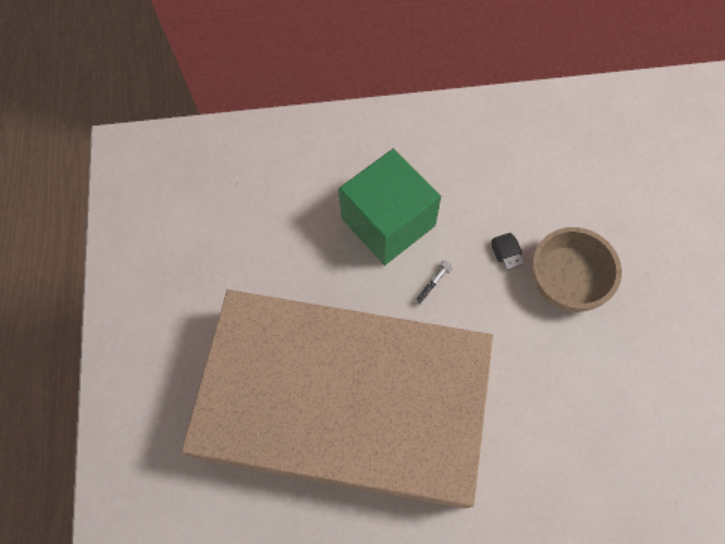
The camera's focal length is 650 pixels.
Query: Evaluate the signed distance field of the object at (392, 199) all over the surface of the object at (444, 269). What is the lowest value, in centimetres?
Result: About 2.7 cm.
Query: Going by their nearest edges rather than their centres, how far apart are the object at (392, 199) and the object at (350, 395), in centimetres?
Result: About 5.5 cm.
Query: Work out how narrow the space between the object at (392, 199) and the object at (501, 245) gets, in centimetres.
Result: About 4.6 cm.
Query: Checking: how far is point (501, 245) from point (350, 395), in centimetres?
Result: About 17.5 cm.
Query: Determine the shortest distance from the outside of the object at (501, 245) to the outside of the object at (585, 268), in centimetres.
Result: About 0.7 cm.
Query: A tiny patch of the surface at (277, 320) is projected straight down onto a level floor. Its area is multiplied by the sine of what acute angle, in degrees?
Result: About 90 deg.
